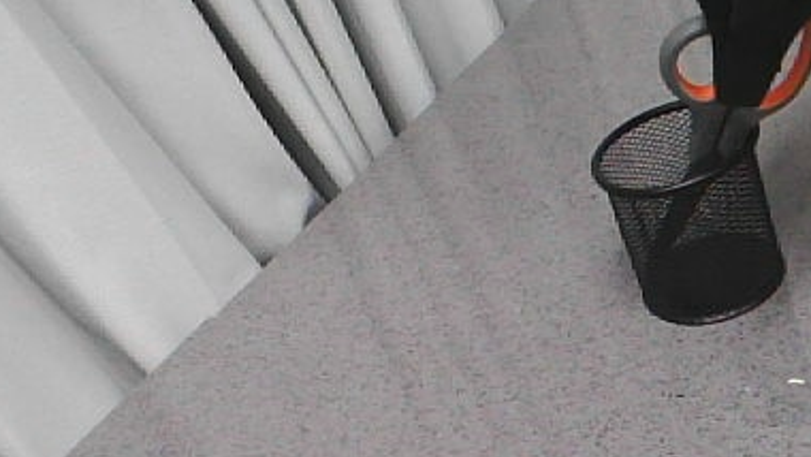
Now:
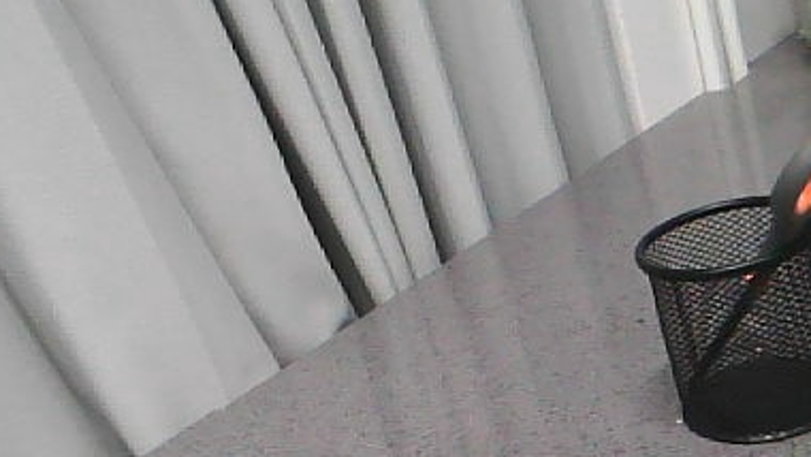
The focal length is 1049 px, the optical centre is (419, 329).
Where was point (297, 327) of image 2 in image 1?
[267, 220]
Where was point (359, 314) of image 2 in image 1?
[325, 201]
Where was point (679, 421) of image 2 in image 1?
[640, 304]
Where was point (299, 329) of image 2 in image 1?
[270, 222]
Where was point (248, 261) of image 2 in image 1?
[213, 167]
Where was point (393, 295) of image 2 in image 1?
[354, 178]
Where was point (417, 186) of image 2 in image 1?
[360, 61]
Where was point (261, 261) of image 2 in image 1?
[225, 165]
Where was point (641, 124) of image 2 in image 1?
out of view
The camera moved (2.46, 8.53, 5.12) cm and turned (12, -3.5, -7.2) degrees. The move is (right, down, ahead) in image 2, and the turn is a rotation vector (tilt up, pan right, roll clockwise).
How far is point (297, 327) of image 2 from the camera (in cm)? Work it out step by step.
Match in image 1: (267, 220)
Lens distortion: small
With the camera's turn undone = (267, 220) rotated by (-12, 3.5, 7.2) degrees = (333, 426)
Parallax in y = 426 - 327 = 99 px
Pixels from centre = 426 - 329 = 97 px
Depth = (focal length * move down - pixels from centre * move ahead) / parallax = (1049 * 8.53 - 97 * 5.12) / 99 = (8947.97 - 496.64) / 99 = 8451.33 / 99 = 85.4 cm
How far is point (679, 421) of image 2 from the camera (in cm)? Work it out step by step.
Match in image 1: (640, 304)
Lens distortion: small
With the camera's turn undone = (640, 304) rotated by (-12, 3.5, 7.2) degrees = (700, 560)
Parallax in y = 560 - 421 = 139 px
Pixels from centre = 560 - 329 = 231 px
Depth = (focal length * move down - pixels from centre * move ahead) / parallax = (1049 * 8.53 - 231 * 5.12) / 139 = (8947.97 - 1182.72) / 139 = 7765.25 / 139 = 55.9 cm
